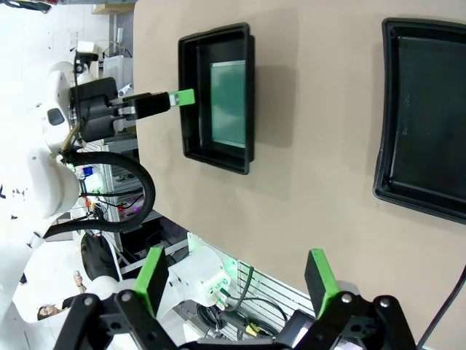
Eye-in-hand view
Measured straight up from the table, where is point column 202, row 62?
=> 0.042 meters
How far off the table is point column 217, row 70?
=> 0.037 meters
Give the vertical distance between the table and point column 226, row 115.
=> 0.028 meters
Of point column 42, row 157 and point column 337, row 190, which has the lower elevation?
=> point column 337, row 190
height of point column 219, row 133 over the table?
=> 0.023 meters
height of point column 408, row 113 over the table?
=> 0.000 meters
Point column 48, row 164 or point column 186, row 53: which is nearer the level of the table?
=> point column 186, row 53
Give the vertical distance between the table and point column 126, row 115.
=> 0.161 meters
